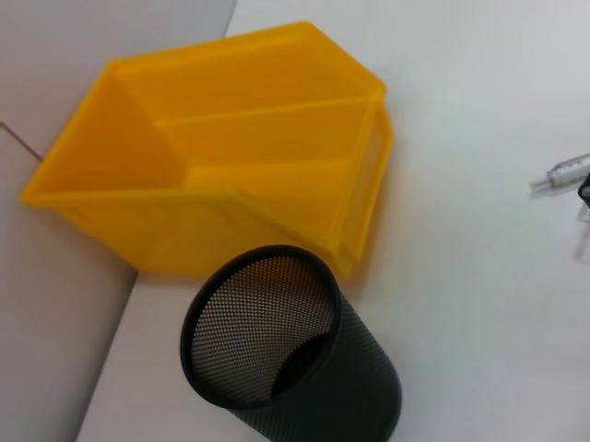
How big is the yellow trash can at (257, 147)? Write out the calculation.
Real size ≈ 24.1 cm
Edges: (53, 145), (389, 149)
Size in pixels = √((389 - 53)² + (149 - 145)²) = 336 px
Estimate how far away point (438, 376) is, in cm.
31.8
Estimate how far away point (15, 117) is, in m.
0.397
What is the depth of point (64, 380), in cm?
41.2
